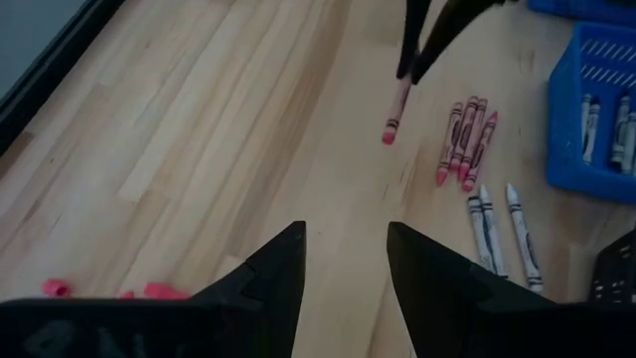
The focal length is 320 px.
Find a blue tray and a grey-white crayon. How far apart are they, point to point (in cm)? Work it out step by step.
Blue tray: pixel (594, 70), depth ≈ 31.2 cm
Grey-white crayon: pixel (533, 276), depth ≈ 25.6 cm
Offset in the image plane ≈ 21.0 cm
Depth offset = 31.2 - 25.6 = 5.6 cm
Distance = √(offset in the image plane² + depth offset²) = √(21.0² + 5.6²) = 21.7 cm
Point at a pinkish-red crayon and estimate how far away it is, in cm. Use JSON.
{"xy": [455, 113], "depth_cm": 31.7}
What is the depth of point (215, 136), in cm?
31.9
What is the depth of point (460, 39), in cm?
35.7
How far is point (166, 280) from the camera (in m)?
0.268
